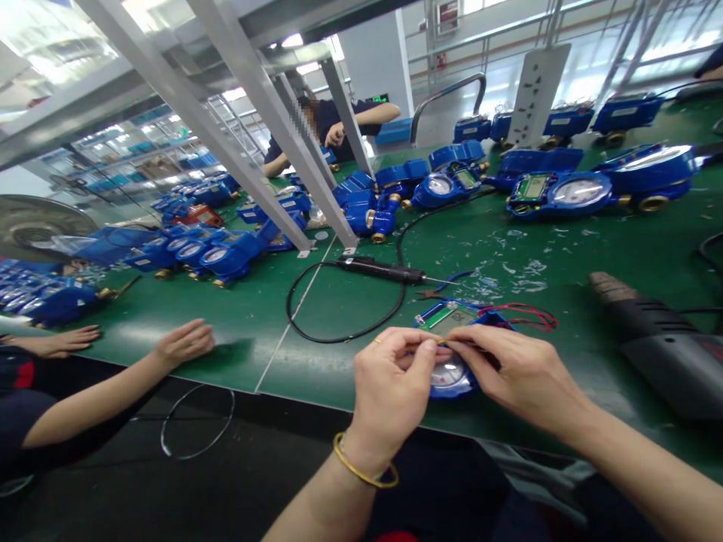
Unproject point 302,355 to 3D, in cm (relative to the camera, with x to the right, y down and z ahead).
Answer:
(-10.1, 19.3, 40.3)

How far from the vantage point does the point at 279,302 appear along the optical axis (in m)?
0.515

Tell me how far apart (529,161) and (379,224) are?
37.0 centimetres

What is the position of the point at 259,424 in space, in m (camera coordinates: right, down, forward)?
(-0.418, 0.836, 0.967)

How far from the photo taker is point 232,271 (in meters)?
0.583

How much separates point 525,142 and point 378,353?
1.878 ft

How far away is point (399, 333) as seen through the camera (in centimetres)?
22.5

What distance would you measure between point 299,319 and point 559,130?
97.9cm

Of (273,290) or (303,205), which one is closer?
(273,290)

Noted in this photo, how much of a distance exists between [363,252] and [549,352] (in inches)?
17.01

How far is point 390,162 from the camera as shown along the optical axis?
54.36 inches

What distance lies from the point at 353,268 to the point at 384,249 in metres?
0.104

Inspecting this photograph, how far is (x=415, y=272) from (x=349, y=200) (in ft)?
1.099

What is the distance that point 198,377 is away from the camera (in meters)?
0.434

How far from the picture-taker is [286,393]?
36.3 centimetres

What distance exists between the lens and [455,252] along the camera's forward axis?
49.0 cm

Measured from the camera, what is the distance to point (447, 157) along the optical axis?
63.6 cm

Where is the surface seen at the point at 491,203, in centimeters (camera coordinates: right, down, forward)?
(33.8, -23.6, 62.2)

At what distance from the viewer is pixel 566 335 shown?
0.322m
